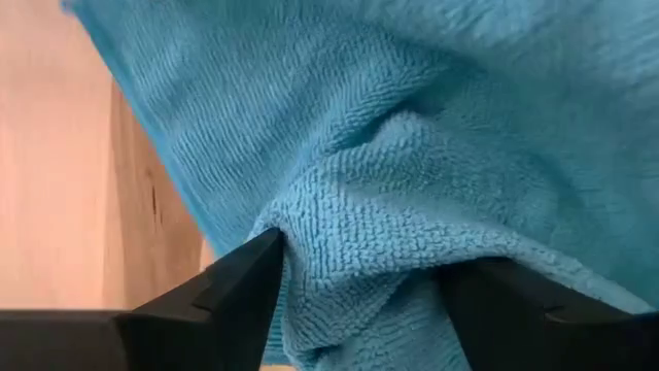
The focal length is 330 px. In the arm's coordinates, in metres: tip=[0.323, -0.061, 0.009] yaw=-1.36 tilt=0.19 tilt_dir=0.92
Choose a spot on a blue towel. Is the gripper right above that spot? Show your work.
Blue towel: at (360, 242)
Where the gripper would land: (362, 246)
Error right in the picture ≈ 0.000 m
Error up in the picture ≈ 0.011 m
Picture right, in the arm's axes = (cos(yaw), sin(yaw)) = (cos(-1.36), sin(-1.36)) = (0.209, -0.978)
Picture up, in the arm's axes = (-sin(yaw), cos(yaw)) = (0.978, 0.209)
Move = error right × picture right + error up × picture up = 0.000 × (0.209, -0.978) + 0.011 × (0.978, 0.209) = (0.011, 0.002) m
Target = tip + move = (0.323, -0.061) + (0.011, 0.002) = (0.334, -0.059) m
Distance to move = √(0.011² + 0.002²) = 0.011 m
Lined up (within 0.02 m)? 0.011 < 0.02, so yes
